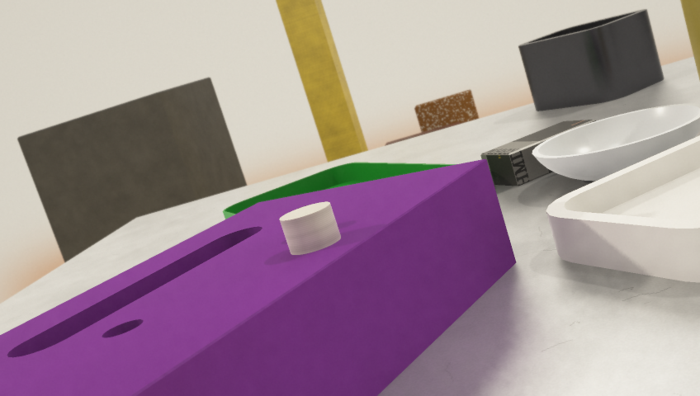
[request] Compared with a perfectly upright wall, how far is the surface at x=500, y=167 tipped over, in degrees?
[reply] ~0 degrees
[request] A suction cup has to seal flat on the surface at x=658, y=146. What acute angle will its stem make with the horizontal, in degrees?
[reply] ~33 degrees
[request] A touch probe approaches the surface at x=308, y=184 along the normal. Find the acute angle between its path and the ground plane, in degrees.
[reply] ~0 degrees
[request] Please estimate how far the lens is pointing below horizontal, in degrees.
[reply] ~10 degrees
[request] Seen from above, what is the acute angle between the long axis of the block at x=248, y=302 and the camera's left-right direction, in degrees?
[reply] ~56 degrees
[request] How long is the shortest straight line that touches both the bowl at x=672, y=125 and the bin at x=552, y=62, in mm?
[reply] ~187 millimetres
